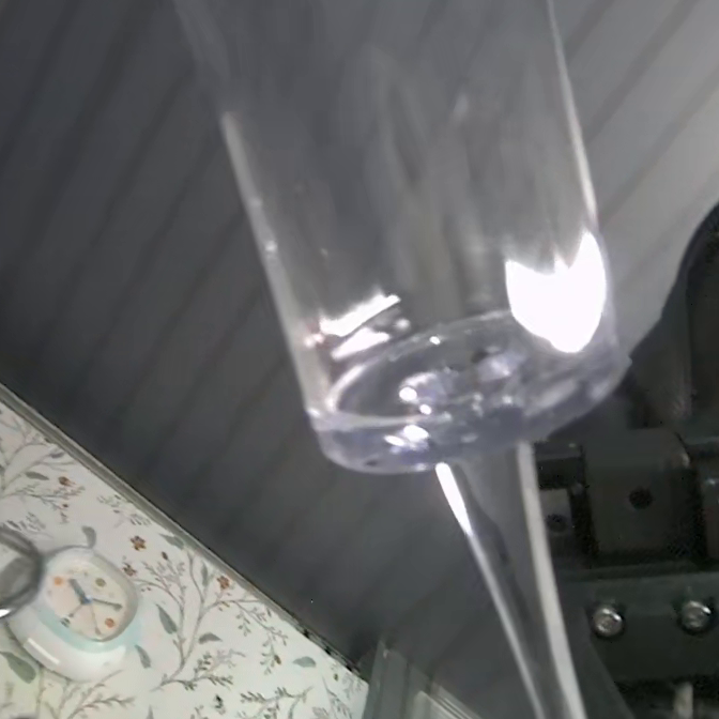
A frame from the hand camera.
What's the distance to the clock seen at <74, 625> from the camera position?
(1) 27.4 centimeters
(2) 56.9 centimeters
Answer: (2)
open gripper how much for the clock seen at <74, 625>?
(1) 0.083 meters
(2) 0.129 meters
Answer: (1)
